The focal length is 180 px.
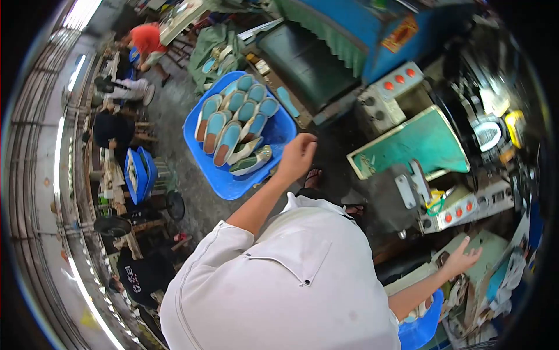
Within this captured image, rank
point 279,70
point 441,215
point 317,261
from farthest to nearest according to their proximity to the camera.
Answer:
point 279,70 → point 441,215 → point 317,261

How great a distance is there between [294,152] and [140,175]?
1.87 m

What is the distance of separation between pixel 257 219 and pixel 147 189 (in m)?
1.81

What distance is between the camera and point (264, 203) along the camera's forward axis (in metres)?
0.44

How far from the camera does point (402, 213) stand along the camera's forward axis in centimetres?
38.3

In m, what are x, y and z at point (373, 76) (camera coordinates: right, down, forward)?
(0.390, -0.414, 0.566)

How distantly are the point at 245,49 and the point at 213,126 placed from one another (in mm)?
563

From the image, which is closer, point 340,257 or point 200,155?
point 340,257

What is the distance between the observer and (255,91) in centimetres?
76.6

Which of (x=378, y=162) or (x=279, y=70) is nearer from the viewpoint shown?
(x=378, y=162)

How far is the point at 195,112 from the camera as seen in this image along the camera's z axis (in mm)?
906

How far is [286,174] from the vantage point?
0.45 metres

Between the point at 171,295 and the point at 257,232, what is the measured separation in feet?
0.97

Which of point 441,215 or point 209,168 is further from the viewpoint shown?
point 209,168

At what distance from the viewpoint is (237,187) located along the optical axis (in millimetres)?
969

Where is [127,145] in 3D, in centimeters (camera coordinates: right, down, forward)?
(-188.8, -41.0, 162.3)

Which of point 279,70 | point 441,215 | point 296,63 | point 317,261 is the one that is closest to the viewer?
point 317,261

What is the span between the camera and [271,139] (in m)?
0.92

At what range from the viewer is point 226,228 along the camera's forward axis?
0.38 meters

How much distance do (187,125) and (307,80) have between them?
0.71 meters

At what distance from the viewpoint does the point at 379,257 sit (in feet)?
3.85

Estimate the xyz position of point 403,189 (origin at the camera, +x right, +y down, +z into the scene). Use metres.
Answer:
(0.320, 0.029, 0.375)

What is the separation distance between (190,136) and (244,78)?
447 millimetres
